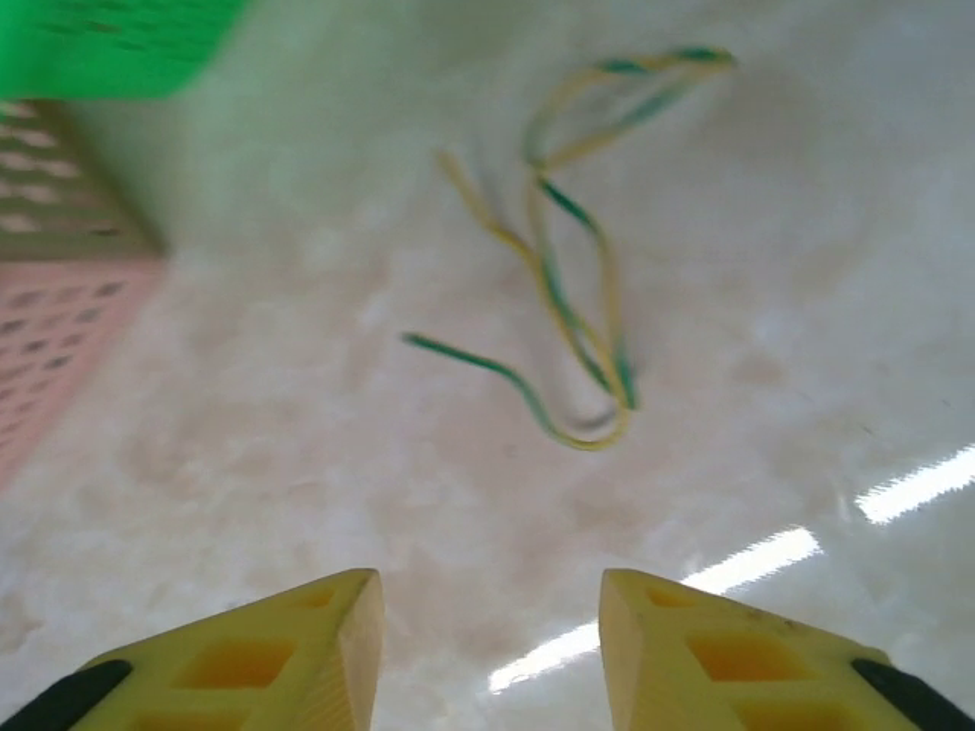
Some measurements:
<question>to avoid bumping into the green basket at pixel x=66, y=49, should the gripper go left or right?</question>
<answer>right</answer>
<question>Quick one: is the gripper right or left of the pink basket at pixel x=79, y=258 in the frame?</question>
<answer>right</answer>
<question>Ignoring horizontal offset, is the green basket at pixel x=66, y=49 down or up from the pink basket at pixel x=79, y=258 in the frame?</question>
<answer>up</answer>
